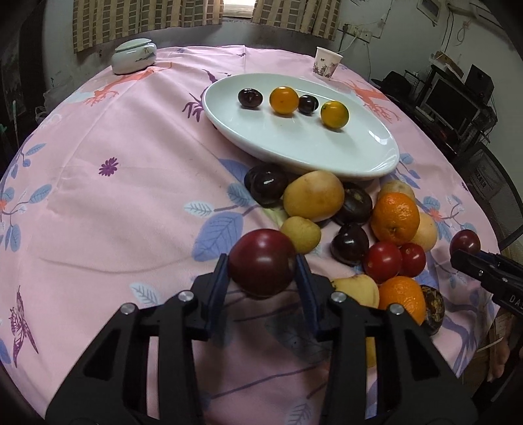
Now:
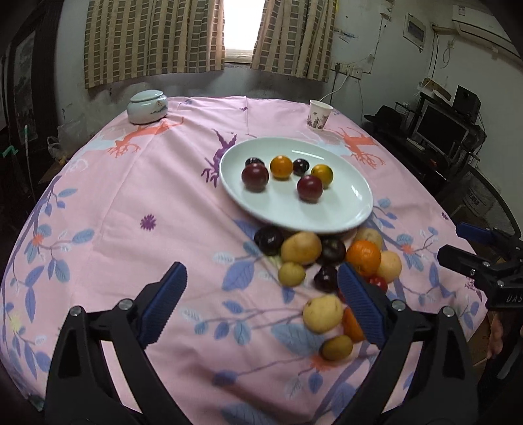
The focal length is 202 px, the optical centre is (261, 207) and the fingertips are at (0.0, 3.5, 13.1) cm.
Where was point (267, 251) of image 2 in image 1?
[263, 200]
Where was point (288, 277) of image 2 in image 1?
[295, 238]
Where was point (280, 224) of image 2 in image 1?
[284, 156]
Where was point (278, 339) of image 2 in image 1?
[276, 338]
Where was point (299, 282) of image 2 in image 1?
[311, 247]
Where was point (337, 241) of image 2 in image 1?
[361, 192]
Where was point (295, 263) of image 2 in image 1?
[304, 219]
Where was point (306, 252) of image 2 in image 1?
[323, 200]
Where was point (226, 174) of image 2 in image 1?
[213, 104]
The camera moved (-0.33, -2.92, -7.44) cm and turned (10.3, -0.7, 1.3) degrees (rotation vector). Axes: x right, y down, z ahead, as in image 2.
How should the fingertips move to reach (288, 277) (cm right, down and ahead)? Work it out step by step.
Match in image 1: (295, 238)
Lens distortion: too large to triangulate
Depth ≈ 19.7 cm
Right of the camera ≈ 2.8 cm
Down from the camera ≈ 7.2 cm
Offset = (right, down, depth) - fingertips = (2.8, 7.2, 19.7) - (0.0, 3.5, 13.1) = (2.8, 3.7, 6.6) cm
Would the fingertips close on that exact spot? no
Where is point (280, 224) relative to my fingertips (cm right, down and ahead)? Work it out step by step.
Match in image 1: (284, 156)
Lens distortion: small
Without the rotation = (284, 156) rotated by (-10.3, 0.7, -1.3) degrees = (285, 193)
Disparity in y = 193 - 224 = -31 px
Pixels from centre = 193 - 207 = -14 px
Depth = (focal length × move down - pixels from centre × move ahead) / disparity = (202 × (-2.92) - (-14) × (-7.44)) / (-31) = (-589.84 - 104.16) / (-31) = -694 / (-31) = 22.4 cm
Right of the camera = (x - centre x) × depth / focal length = (280 - 261) × 22.4 / 202 = 2.1 cm
Down from the camera = (y - centre y) × depth / focal length = (224 - 207) × 22.4 / 202 = 1.9 cm
Offset = (right, down, depth) - fingertips = (2.1, 1.9, 22.4) - (0.0, 3.5, 13.1) = (2.1, -1.6, 9.3) cm
Would the fingertips close on that exact spot? no
